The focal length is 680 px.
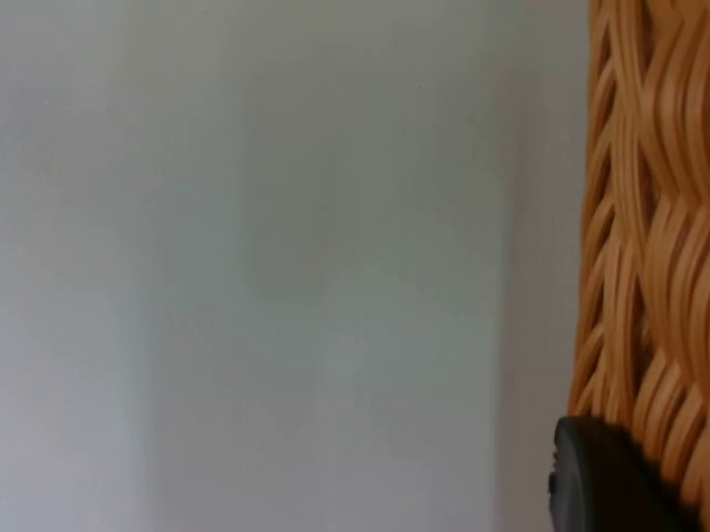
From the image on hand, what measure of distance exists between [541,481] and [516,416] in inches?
1.16

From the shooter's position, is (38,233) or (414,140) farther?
(414,140)

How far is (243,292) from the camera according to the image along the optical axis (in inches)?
7.46

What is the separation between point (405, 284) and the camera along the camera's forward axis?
0.207 meters

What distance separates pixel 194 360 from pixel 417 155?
0.086m

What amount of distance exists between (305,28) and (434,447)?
0.134m

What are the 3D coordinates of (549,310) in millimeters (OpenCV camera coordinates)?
(64, 11, 228)

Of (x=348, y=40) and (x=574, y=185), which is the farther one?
(x=574, y=185)

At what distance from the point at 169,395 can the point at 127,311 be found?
26 millimetres

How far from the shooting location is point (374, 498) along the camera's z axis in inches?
8.64

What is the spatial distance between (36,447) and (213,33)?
0.381ft

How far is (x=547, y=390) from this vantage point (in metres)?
0.235

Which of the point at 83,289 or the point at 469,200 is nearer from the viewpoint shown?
the point at 83,289

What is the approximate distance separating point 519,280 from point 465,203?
0.110 feet

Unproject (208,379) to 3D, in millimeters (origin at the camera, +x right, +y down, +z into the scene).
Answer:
(-42, 28, 191)

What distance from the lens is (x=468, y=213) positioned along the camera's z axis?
20.9cm

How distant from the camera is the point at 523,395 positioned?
0.232 metres

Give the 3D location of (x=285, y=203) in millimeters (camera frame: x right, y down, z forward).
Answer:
(-20, -21, 188)

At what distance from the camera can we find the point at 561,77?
0.210 m

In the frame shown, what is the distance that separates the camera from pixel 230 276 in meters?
0.187

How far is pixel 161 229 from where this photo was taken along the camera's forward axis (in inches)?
7.02
